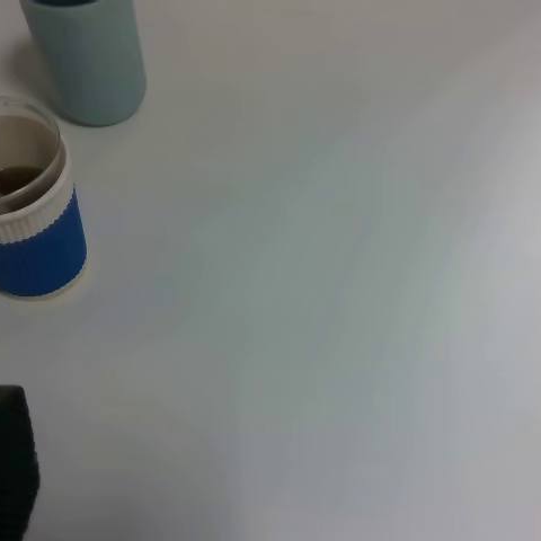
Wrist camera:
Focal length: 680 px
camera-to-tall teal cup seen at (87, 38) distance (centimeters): 39.8
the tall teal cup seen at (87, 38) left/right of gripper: left
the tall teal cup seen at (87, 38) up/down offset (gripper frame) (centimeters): up: 4.9
